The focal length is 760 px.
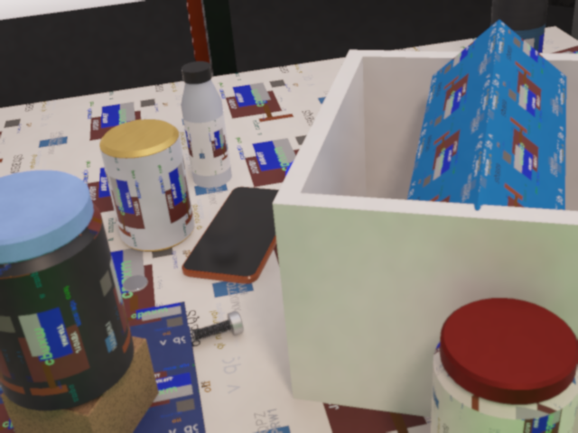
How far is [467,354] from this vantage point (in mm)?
405

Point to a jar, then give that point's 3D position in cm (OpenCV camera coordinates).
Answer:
(505, 370), at (11.2, 8.0, 39.3)

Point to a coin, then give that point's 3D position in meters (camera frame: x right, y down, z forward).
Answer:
(135, 283), at (-0.140, 0.061, 0.691)

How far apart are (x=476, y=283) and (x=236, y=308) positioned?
0.251 meters

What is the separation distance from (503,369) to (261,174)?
0.491m

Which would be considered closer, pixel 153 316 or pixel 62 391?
pixel 62 391

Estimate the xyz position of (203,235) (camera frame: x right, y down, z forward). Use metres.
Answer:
(-0.083, 0.019, 0.737)

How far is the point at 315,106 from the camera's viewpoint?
3.235 feet

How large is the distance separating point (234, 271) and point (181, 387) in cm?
16.5

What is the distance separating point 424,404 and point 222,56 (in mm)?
2324

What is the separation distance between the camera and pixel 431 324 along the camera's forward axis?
19.27 inches

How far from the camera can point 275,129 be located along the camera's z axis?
0.940 metres

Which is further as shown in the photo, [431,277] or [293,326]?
[293,326]

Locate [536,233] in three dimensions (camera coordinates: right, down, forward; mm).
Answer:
(142, 10, 434)

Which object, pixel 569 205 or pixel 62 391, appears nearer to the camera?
pixel 62 391

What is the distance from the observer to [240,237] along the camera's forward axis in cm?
72.9

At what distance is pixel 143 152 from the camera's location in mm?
676

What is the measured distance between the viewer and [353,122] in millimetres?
643

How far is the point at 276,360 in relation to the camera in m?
0.595

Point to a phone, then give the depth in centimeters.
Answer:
(236,238), 72.8 centimeters
